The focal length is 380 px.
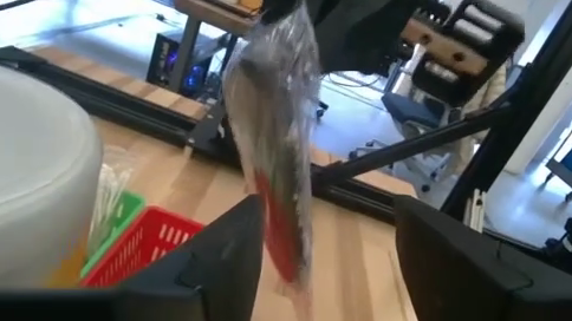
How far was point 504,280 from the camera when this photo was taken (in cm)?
6.0

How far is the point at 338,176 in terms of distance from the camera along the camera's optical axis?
0.581 meters

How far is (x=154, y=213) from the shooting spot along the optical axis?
0.352 m

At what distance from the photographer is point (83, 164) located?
12.2 centimetres

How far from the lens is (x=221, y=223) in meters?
0.085

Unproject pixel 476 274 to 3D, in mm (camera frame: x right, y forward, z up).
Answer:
(33, 66, -20)

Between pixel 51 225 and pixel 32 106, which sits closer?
pixel 51 225

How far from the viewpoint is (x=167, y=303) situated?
0.045 meters

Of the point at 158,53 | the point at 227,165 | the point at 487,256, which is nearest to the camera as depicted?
the point at 487,256

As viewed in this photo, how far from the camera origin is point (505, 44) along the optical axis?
0.613ft

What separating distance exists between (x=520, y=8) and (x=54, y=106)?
473.2 centimetres

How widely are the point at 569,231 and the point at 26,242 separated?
770 millimetres

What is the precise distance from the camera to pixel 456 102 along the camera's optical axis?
21.6cm

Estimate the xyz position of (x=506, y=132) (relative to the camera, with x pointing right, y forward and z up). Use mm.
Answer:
(308, 520, 39)

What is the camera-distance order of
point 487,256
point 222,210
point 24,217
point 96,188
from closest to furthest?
1. point 487,256
2. point 24,217
3. point 96,188
4. point 222,210

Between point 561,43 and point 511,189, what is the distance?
12.484 feet

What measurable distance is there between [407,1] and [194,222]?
263 mm

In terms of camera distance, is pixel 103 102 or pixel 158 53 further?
pixel 158 53

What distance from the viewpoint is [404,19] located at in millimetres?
183

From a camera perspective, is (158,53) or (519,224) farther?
(519,224)

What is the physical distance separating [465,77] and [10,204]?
0.687 feet

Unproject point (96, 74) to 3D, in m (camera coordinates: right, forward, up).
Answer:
(-0.336, 0.683, 0.152)

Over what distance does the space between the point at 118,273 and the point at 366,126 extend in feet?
11.858
